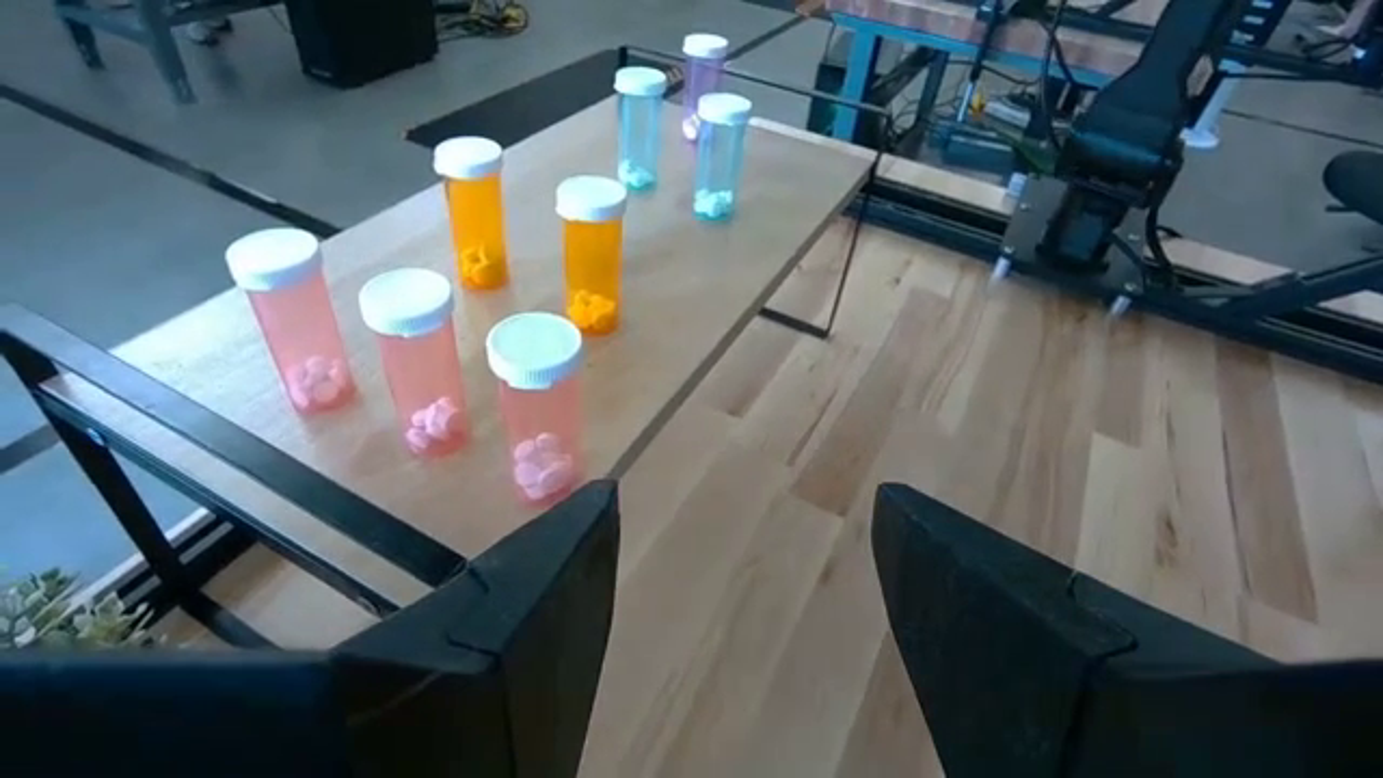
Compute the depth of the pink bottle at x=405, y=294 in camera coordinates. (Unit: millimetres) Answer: 208
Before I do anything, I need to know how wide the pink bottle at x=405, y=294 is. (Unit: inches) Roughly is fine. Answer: 1
